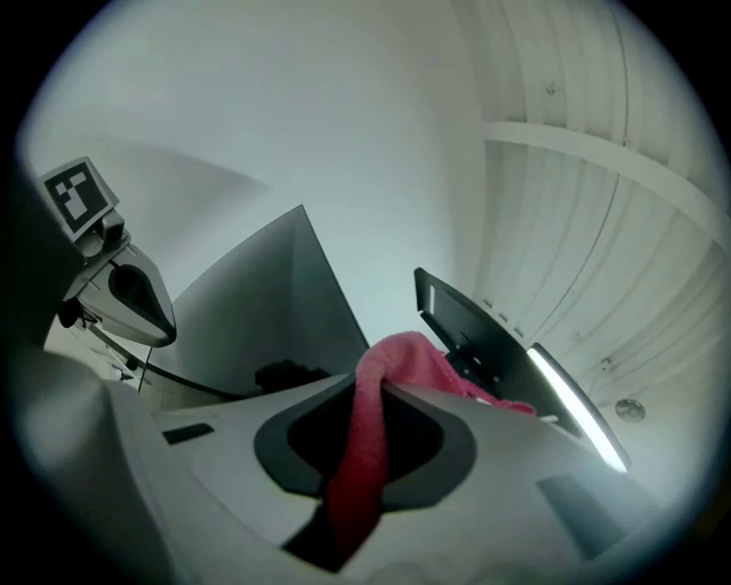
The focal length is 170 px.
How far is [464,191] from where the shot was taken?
89.2cm

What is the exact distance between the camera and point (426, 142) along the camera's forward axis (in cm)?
63.6

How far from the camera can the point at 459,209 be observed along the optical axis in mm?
975

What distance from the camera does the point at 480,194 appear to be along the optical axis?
94.5cm

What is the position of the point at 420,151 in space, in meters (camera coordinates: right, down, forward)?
(0.257, -0.656, 0.660)

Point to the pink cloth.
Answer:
(377, 387)

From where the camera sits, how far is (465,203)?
958 millimetres

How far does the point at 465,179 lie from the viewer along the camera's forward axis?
33.09 inches

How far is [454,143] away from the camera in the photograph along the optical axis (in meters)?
0.67

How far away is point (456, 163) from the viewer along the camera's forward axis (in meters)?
0.76
